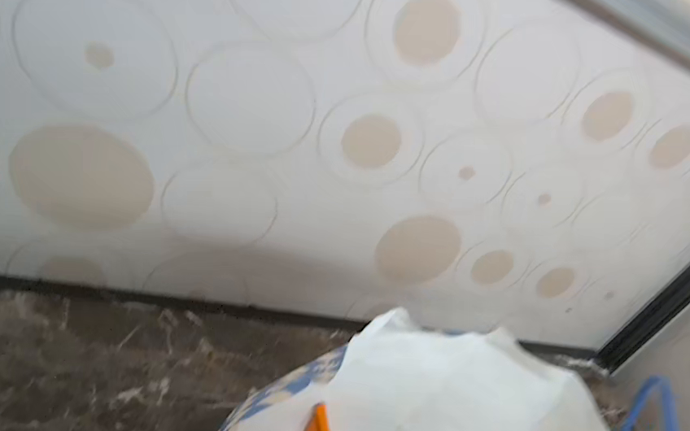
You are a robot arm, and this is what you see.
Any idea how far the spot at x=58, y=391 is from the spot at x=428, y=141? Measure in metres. about 0.380 m
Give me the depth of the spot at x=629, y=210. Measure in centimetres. about 64.6 cm
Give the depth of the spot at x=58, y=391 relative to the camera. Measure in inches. about 18.8 in
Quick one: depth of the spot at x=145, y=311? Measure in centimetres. about 56.4 cm
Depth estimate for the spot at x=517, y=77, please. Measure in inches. about 20.1 in
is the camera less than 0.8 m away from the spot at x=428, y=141 yes
